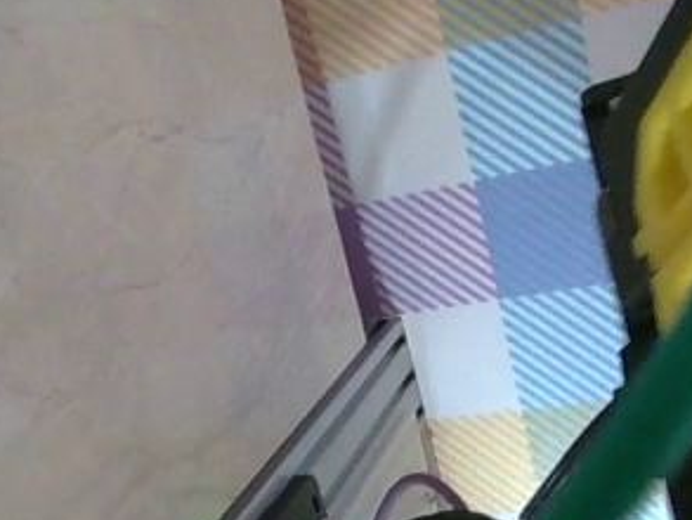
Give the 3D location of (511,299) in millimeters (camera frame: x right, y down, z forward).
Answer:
(117, 29, 667)

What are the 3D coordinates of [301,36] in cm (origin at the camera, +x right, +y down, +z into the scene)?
(-3.2, -15.3, 66.2)

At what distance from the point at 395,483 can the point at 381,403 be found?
5.6 cm

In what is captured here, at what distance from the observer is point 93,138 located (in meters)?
0.38

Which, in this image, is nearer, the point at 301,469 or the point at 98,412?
the point at 98,412

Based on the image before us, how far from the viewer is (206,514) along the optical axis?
1.346 feet

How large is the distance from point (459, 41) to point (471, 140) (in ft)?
0.21

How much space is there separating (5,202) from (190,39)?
0.564ft

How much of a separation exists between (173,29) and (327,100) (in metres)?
0.22

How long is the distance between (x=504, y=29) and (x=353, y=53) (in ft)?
0.34

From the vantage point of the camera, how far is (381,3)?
0.64 m

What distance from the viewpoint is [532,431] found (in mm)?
690

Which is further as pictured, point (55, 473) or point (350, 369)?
point (350, 369)

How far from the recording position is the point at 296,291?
0.54m

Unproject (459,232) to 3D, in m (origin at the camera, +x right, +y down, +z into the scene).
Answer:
(0.080, -0.018, 0.665)

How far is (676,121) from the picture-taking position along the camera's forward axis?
11.6 centimetres

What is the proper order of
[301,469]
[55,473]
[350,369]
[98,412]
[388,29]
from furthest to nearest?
1. [388,29]
2. [350,369]
3. [301,469]
4. [98,412]
5. [55,473]

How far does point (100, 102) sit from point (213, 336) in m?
0.12

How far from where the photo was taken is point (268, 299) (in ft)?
1.65

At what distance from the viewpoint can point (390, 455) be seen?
24.99 inches

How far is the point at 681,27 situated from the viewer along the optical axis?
0.11 meters

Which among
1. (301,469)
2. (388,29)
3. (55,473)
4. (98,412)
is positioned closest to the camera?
(55,473)
